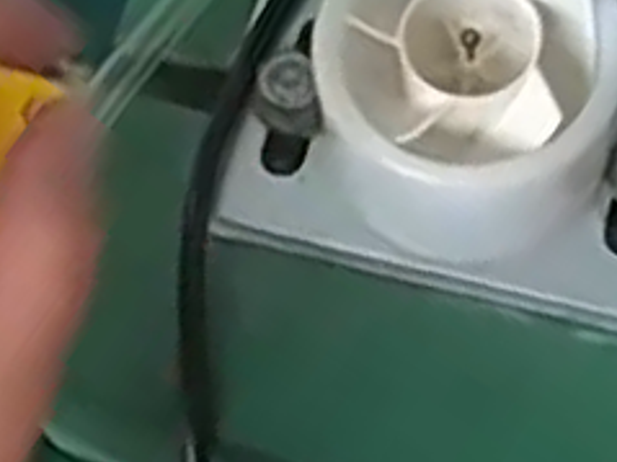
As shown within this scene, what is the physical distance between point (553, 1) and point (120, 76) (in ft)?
0.311

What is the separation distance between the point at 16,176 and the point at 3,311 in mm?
21

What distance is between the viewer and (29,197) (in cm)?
24.3

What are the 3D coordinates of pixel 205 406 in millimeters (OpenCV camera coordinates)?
(-20, 34, 319)

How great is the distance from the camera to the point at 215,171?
0.323 meters

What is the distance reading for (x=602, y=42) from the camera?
285 mm

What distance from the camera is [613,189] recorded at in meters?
0.312

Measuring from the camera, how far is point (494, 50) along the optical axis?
0.296 metres

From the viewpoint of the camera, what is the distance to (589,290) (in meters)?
0.312

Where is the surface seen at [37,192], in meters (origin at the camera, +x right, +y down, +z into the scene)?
(-0.040, -0.006, 0.244)

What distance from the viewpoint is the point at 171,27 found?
13.21 inches

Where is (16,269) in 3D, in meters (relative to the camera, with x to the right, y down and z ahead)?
(-0.043, 0.006, 0.239)

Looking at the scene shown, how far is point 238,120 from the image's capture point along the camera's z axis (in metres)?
0.327

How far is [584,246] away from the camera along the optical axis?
12.32 inches
